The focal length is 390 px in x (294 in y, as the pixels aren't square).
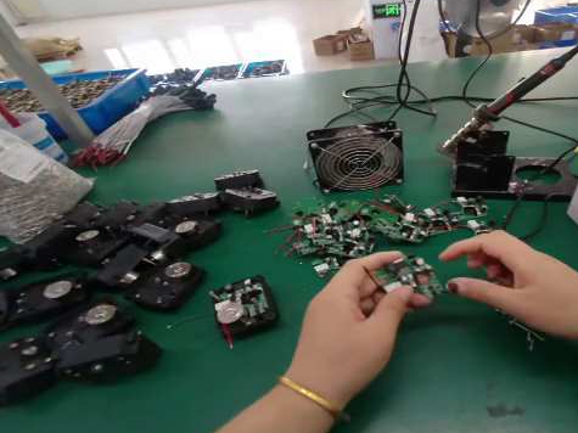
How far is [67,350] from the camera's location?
0.366 m

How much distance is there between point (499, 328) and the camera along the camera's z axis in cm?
35.1

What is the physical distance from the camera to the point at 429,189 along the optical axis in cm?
57.7

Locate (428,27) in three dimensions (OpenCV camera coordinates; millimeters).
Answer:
(1146, -2087, 2921)

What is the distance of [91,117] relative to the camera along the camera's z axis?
869 mm

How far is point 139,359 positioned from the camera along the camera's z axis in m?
0.372

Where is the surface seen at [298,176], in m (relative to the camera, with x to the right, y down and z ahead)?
(0.019, -0.085, 0.621)

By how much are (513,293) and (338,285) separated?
0.128 meters

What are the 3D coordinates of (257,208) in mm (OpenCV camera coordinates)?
(-38, -15, 530)

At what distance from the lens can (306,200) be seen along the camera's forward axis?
51.0 centimetres

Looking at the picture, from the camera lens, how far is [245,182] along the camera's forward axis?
561 millimetres

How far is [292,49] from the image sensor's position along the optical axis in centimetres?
735.8

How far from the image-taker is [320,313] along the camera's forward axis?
290 mm
